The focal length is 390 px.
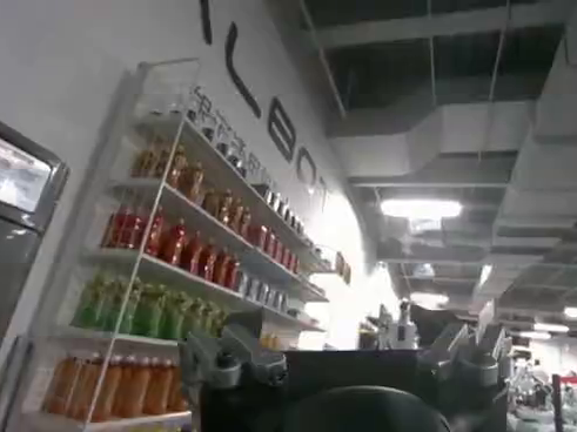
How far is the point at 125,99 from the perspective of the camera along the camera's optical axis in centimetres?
192.9

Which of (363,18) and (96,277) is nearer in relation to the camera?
(96,277)

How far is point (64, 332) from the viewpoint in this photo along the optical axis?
4.914ft

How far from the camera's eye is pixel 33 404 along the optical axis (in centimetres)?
146.2

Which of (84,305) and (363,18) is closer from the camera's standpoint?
(84,305)

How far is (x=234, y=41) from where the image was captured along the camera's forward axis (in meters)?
2.878

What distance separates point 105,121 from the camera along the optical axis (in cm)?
182.8

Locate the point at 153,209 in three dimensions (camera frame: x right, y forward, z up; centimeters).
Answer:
(-54.9, 164.9, 2.5)

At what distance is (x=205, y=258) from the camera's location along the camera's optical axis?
212.4 cm

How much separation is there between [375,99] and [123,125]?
3614 mm

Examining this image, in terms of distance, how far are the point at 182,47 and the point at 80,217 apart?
1.197 metres

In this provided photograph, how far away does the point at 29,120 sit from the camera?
1518mm

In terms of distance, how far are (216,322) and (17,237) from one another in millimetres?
1680

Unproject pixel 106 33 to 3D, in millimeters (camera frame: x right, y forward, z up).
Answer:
(-818, 1842, 824)

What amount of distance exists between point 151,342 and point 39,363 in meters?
0.387

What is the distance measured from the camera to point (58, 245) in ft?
5.338

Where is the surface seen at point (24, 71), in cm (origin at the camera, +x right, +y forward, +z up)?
(-95.6, 150.4, 52.6)

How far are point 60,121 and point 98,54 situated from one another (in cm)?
38.3

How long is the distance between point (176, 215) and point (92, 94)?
2.071ft

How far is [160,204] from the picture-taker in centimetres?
183.4

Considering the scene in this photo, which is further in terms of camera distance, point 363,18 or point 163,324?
point 363,18
